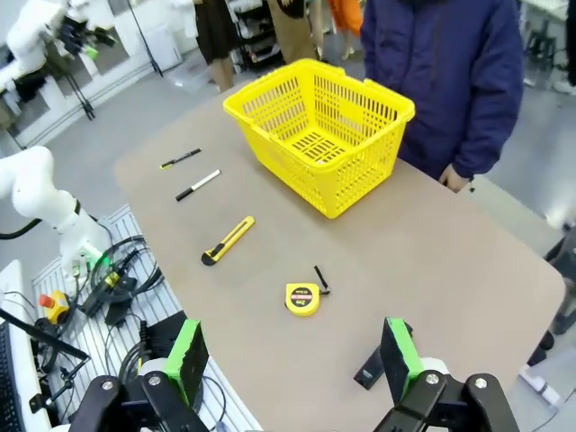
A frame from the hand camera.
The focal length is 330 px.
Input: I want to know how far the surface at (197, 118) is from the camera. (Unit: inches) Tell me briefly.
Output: Estimated at 41.1 inches.
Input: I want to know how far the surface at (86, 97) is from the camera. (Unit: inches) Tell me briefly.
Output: Estimated at 134.8 inches.
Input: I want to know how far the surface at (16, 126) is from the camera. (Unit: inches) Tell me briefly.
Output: Estimated at 116.2 inches.
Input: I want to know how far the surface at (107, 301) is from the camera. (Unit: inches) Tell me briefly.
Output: Estimated at 31.2 inches.
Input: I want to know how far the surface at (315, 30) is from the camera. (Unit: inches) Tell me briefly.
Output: Estimated at 98.1 inches.
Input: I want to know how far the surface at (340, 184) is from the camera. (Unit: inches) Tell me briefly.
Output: Estimated at 22.6 inches.
